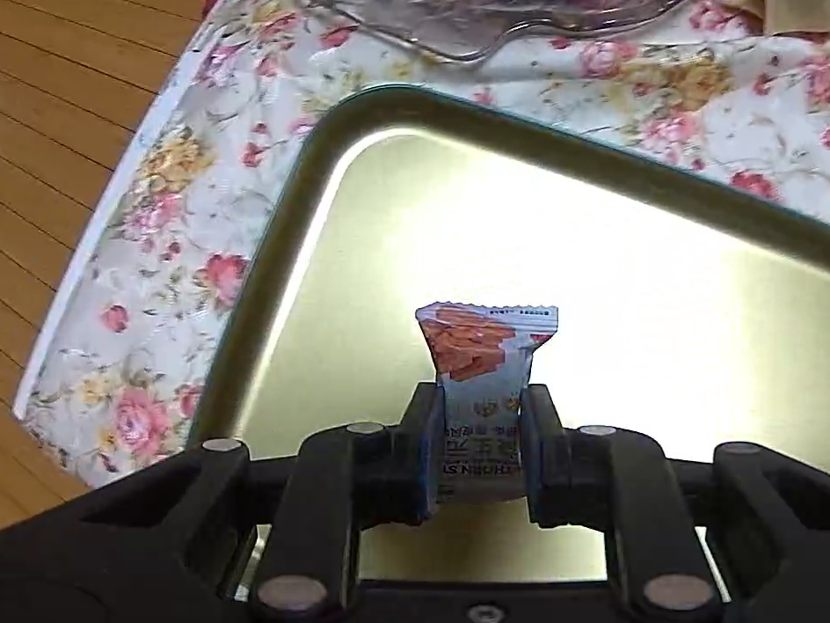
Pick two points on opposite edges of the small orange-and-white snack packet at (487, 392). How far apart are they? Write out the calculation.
Real size ≈ 4.7 cm
Edge pixels: (487, 306), (487, 501)
Apparent size = 501 − 306 = 195 px
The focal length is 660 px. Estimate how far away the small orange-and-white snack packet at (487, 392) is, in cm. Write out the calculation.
Depth = focal length × real size ÷ apparent size = 660 × 4.7 ÷ 195 = 15.9 cm
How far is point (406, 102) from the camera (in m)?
0.261
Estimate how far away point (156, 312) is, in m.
0.256
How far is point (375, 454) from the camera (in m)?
0.104
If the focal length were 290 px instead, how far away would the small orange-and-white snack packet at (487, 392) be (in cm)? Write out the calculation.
Depth = focal length × real size ÷ apparent size = 290 × 4.7 ÷ 195 = 7.0 cm
